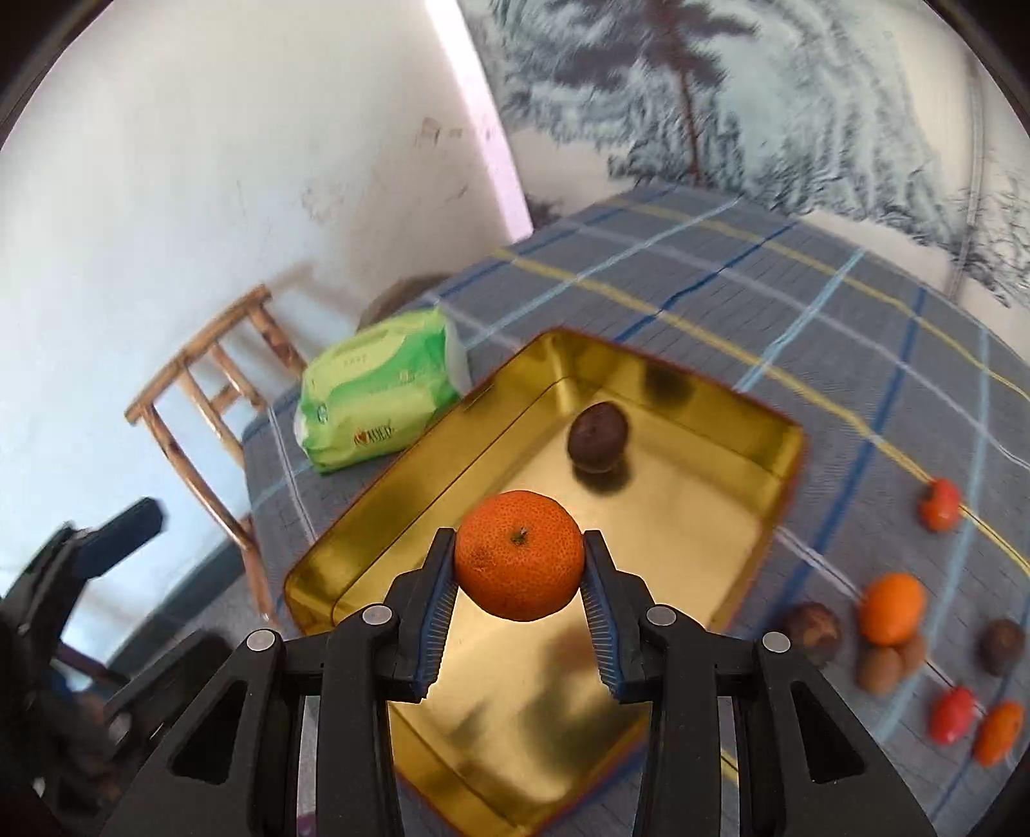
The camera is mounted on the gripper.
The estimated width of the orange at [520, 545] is 3.6 cm.
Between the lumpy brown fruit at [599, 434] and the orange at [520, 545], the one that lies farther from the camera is the lumpy brown fruit.
